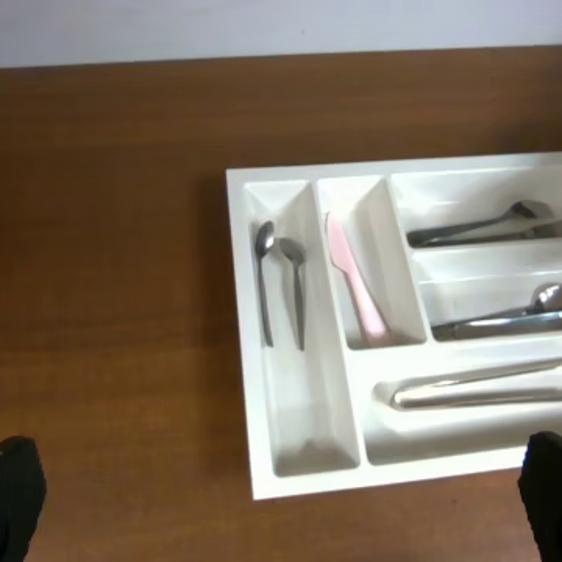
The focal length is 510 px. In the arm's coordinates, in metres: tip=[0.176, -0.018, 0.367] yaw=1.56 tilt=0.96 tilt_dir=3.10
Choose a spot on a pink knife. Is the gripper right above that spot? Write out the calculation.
Pink knife: at (372, 322)
Where the gripper would land: (258, 536)
Offset right in the image ≈ 0.108 m
Offset up in the image ≈ 0.198 m
Image right, in the arm's axes = (cos(yaw), sin(yaw)) = (cos(1.56), sin(1.56)) = (0.011, 1.000)
Image up, in the arm's axes = (-sin(yaw), cos(yaw)) = (-1.000, 0.011)
Move = offset right * image right + offset up * image up = 0.108 * (0.011, 1.000) + 0.198 * (-1.000, 0.011) = (-0.197, 0.110) m
New position = tip + move = (0.176, -0.018) + (-0.197, 0.110) = (-0.021, 0.092) m
Length of the move = sqrt((-0.197)^2 + 0.110^2) = 0.226 m
Lined up (within 0.02 m)? 0.226 >= 0.02, so no
